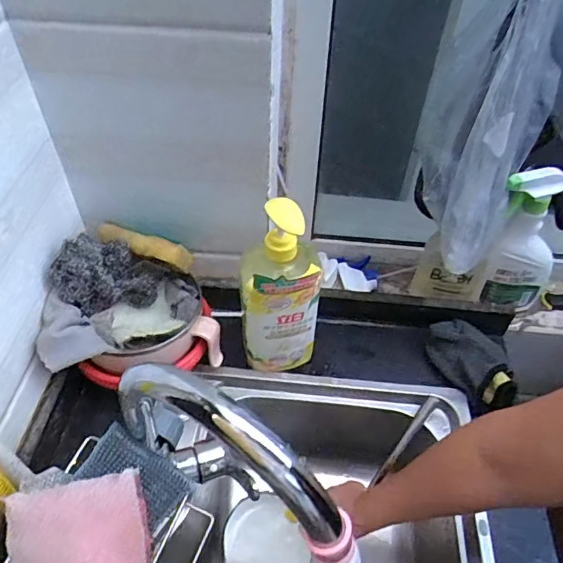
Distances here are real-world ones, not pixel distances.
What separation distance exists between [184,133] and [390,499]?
0.450 m

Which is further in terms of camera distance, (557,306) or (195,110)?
(557,306)

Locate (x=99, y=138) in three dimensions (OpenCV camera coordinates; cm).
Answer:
(-20.6, -16.1, 55.1)

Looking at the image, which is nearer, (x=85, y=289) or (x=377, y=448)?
(x=85, y=289)

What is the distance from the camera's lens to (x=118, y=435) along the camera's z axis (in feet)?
1.332

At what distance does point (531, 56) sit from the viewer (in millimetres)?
492

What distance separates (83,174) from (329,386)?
41.4cm

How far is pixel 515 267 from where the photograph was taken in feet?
2.238

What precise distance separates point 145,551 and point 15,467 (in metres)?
0.189

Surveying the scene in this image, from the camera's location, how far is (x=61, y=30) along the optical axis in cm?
46.3

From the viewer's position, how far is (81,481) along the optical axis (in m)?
0.397

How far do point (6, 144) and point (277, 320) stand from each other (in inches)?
13.27

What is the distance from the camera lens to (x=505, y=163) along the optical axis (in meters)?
0.556

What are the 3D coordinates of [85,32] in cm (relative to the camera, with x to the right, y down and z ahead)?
(-18.6, -23.6, 46.4)

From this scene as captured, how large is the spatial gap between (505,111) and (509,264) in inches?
9.25

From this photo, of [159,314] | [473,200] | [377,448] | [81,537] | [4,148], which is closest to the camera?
[81,537]

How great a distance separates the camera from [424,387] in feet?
2.132

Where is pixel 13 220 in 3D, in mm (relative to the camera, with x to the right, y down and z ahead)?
(-274, -62, 499)

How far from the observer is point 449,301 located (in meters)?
0.705

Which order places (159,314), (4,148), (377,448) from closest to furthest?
(4,148)
(159,314)
(377,448)

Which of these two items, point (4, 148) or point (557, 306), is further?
point (557, 306)

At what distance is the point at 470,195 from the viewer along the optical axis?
567 millimetres

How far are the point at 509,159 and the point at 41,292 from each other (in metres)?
0.555
